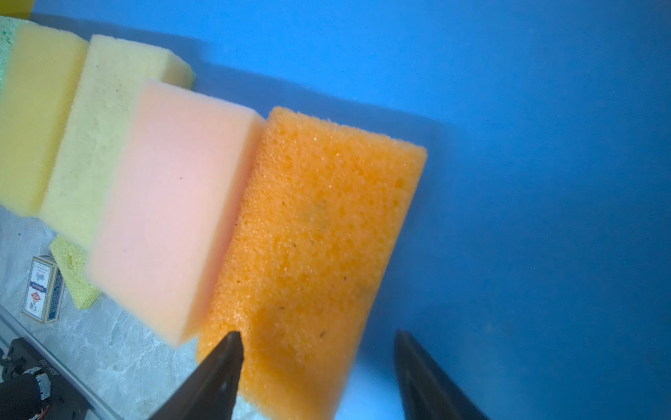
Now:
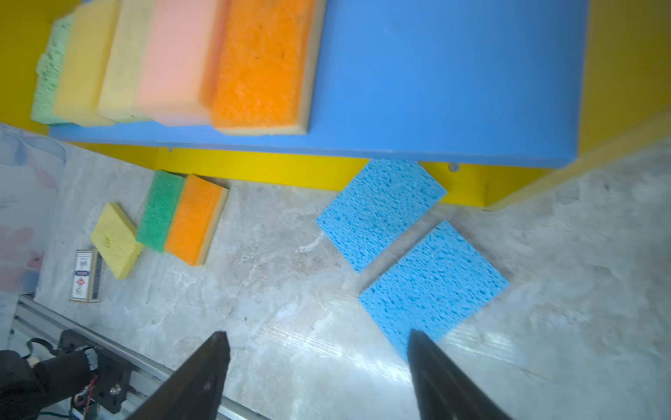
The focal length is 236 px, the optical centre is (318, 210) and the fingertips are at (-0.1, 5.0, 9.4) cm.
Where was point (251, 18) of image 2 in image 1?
[282, 226]
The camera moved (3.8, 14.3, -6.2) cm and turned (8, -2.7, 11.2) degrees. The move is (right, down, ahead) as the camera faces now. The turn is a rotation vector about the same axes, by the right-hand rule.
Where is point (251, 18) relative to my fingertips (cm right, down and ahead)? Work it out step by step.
In image 1: (282, 226)
Lens distortion: small
Without the rotation = (282, 226) rotated by (-8, 2.7, -11.2) degrees = (300, 265)
Disparity in y = 265 - 18 = 247 px
Pixels from centre = 265 - 210 = 55 px
Depth = (focal length · move down - pixels from centre · move ahead) / disparity = (236 · 14.3 - 55 · (-6.2)) / 247 = (3374.8 - (-341)) / 247 = 3715.8 / 247 = 15.0 cm
Right of the camera ≈ -4.2 cm
Down from the camera ≈ -11.4 cm
Offset = (right, down, depth) - fingertips = (-4.2, -11.4, 15.0) - (-0.1, 5.0, 9.4) = (-4.1, -16.4, 5.6) cm
Between the fingers? no
